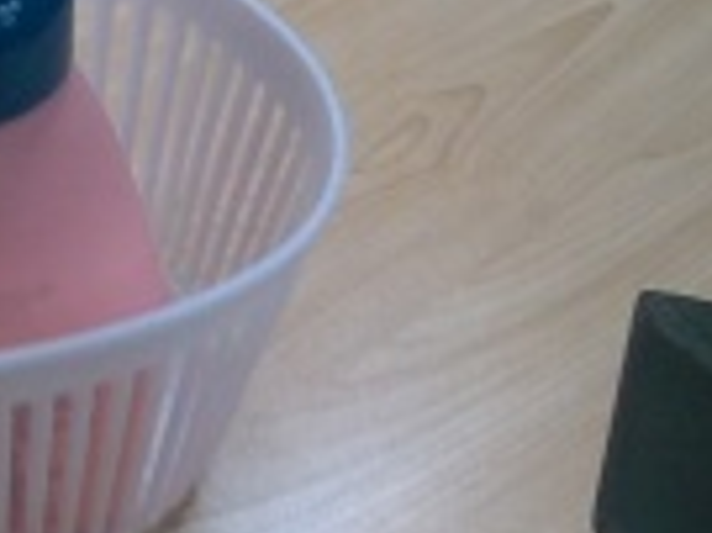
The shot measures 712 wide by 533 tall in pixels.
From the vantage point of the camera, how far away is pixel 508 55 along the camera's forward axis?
39.4cm

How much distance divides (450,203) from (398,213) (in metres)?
0.016

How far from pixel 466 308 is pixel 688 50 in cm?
14.7

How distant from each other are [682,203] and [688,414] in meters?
0.275

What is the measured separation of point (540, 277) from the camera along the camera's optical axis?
33.1 centimetres

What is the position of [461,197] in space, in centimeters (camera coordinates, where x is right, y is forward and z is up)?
(2.8, 34.5, 1.9)

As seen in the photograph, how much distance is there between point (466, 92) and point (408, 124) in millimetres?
26

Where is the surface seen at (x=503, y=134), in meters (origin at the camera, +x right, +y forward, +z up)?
(0.041, 0.367, 0.039)

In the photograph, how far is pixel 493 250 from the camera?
13.11 inches

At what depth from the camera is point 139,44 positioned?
24.5cm

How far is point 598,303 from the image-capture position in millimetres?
328

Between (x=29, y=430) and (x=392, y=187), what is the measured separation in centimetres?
18.3

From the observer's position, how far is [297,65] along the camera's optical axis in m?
0.223

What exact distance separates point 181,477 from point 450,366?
94mm

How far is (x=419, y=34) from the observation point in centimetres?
39.2

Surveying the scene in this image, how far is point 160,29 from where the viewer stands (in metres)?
0.242

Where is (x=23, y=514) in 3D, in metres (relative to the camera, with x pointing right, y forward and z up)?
(-0.058, 0.195, -0.044)

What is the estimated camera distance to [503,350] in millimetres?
310
